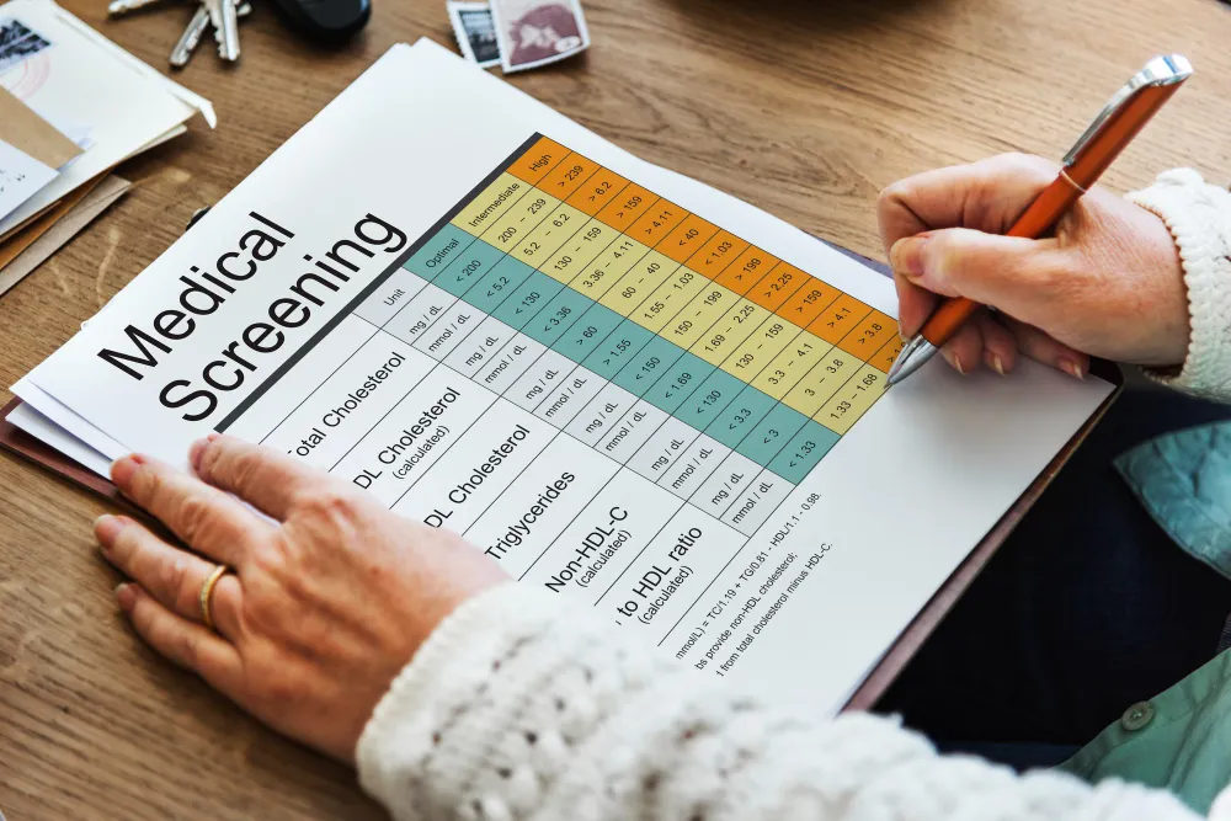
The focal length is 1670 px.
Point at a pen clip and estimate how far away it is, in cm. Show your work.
Position in the image: (1129, 91)
Endpoints: (1062, 160), (1182, 54)
Apparent size = √((1182 − 1062)² + (160 − 54)²) = 160 px
Actual size ≈ 4.4 cm
Distance = focal length × actual size / apparent size = 1670 × 4.4 / 160 = 45.9 cm
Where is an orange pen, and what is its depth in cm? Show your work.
Position in the image: (1061, 190)
Endpoints: (891, 384), (1179, 57)
Apparent size = √((1179 − 891)² + (384 − 57)²) = 436 px
Actual size ≈ 12.6 cm
Distance = focal length × actual size / apparent size = 1670 × 12.6 / 436 = 48.3 cm
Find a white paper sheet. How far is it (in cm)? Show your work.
Position in the image: (510, 440)
Endpoints: (163, 255), (968, 550)
Apparent size = √((968 − 163)² + (550 − 255)²) = 857 px
Actual size ≈ 25.7 cm
Distance = focal length × actual size / apparent size = 1670 × 25.7 / 857 = 50.1 cm
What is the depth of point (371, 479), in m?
0.489
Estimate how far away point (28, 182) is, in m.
0.541
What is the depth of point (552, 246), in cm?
53.8
